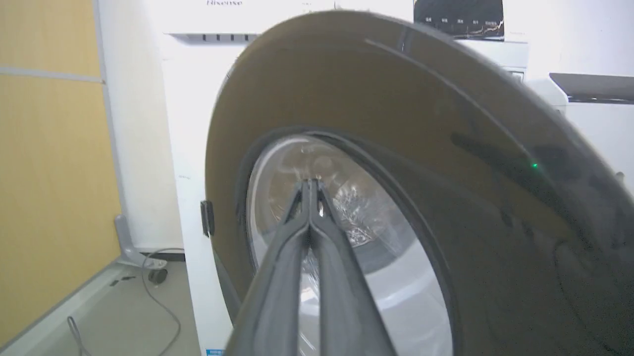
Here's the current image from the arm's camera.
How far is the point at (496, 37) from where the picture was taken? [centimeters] Approximately 38.9 centimeters
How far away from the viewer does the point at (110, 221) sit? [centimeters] Approximately 90.2 centimeters
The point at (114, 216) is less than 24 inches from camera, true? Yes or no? No
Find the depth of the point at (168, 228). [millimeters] Approximately 1002 millimeters
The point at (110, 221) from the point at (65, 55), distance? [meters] Approximately 0.589 meters
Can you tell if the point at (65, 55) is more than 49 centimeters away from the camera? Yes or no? Yes
